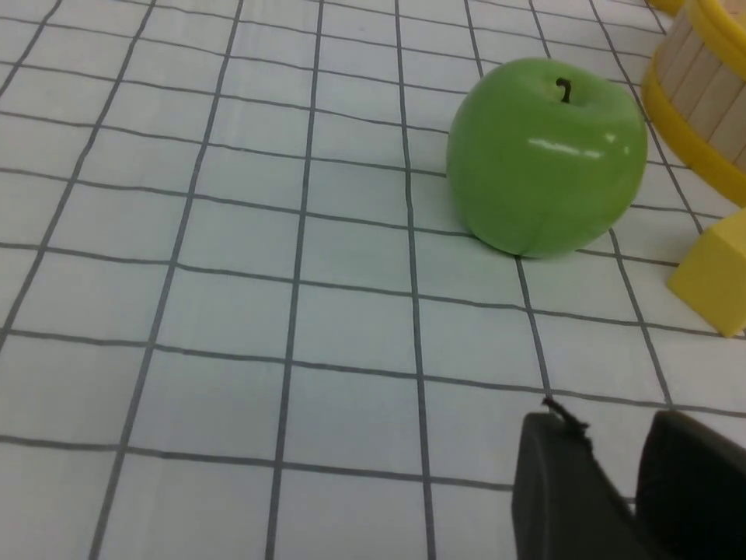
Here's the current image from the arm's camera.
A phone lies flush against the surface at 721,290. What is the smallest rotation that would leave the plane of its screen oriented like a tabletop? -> about 89°
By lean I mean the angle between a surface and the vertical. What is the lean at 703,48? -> about 7°
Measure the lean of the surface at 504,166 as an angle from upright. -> about 12°
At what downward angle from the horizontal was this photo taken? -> about 46°
